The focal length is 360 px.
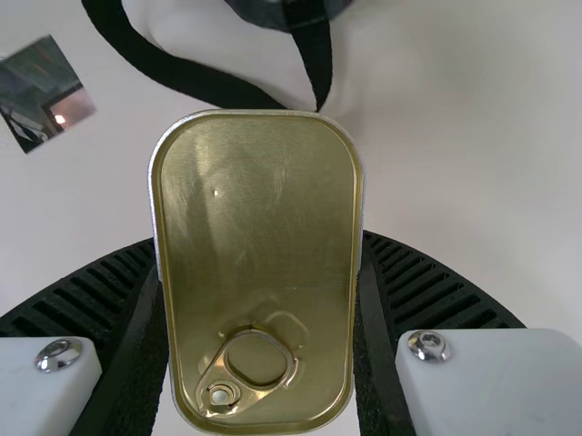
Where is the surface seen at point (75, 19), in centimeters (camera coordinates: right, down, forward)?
(-15.7, -14.4, 25.7)

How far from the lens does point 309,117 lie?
9.2 centimetres

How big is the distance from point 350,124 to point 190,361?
0.203m

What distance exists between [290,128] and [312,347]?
6.1 centimetres

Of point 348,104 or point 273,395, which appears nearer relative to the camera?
point 273,395

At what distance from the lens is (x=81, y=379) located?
0.060 m

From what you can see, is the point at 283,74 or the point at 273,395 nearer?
the point at 273,395

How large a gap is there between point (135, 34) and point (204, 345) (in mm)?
241

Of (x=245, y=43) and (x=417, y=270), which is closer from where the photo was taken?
(x=417, y=270)

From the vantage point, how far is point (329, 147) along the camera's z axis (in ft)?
0.308

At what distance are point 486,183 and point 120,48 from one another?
0.279 metres

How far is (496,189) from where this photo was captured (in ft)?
0.842

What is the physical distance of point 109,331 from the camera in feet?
0.245

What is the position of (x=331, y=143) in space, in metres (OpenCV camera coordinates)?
(0.010, -0.019, 0.094)

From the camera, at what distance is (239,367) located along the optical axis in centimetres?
10.1

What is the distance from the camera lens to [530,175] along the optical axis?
25.8cm

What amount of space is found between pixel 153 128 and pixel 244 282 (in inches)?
7.64

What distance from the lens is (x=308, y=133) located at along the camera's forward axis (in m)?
0.093

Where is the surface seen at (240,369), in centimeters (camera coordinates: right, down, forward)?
(-1.5, 4.3, 10.1)

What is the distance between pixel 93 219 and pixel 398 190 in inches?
8.44

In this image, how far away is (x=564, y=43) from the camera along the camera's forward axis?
0.269 m
